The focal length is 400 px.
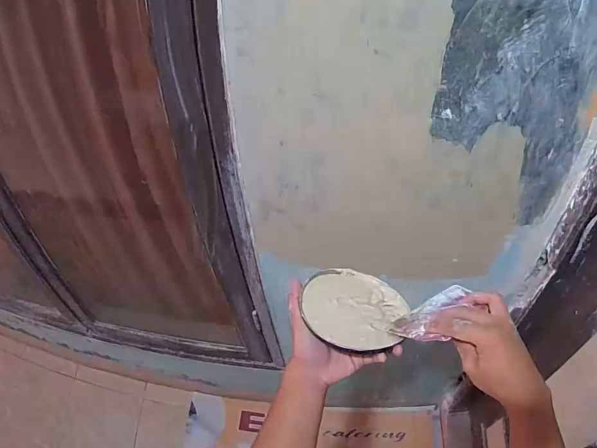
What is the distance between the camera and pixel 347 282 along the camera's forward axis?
1.830 feet

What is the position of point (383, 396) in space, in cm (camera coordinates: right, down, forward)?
(27.6, 61.9, 129.3)

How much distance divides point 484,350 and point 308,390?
0.22 metres

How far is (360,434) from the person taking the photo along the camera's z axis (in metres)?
1.36

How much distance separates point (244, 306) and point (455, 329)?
647 millimetres

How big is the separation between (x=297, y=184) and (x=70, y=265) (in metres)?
1.12

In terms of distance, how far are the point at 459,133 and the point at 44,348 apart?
1880 mm

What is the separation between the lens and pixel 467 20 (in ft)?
1.33

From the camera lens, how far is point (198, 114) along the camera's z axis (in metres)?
0.58

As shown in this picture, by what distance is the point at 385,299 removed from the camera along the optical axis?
0.55 metres

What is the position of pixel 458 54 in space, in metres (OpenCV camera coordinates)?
(0.197, -0.216, 0.440)

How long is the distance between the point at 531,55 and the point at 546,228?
364 mm

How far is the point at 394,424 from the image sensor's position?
135.3 centimetres

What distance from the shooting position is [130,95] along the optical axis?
2.846 feet

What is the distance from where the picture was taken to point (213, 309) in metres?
1.45

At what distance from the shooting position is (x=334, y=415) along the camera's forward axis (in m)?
1.40

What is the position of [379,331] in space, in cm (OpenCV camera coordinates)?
(9.7, 13.6, 47.5)

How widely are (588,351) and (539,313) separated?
0.19 metres
